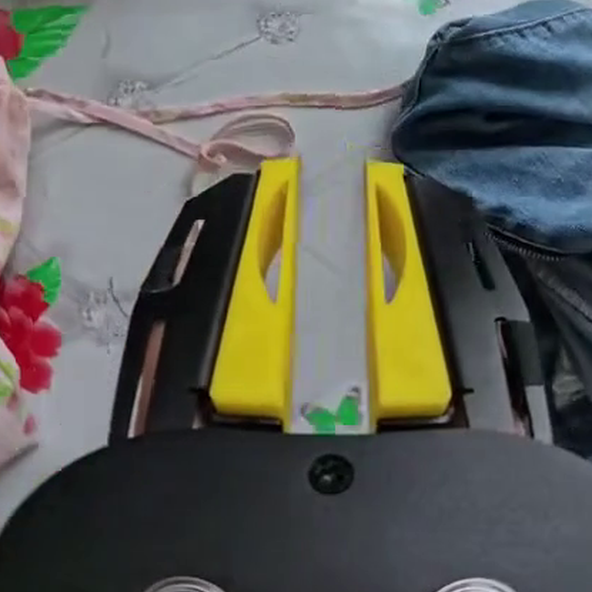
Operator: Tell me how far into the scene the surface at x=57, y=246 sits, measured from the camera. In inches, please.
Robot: about 8.6 in
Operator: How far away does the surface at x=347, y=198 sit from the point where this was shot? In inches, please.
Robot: about 9.6 in
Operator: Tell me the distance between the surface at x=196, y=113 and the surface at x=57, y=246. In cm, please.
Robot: about 11.7 cm
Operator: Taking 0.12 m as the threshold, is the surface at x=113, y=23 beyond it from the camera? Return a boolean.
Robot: true
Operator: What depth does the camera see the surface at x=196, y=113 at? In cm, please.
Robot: about 22.7 cm
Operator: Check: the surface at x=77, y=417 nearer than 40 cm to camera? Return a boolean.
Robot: true
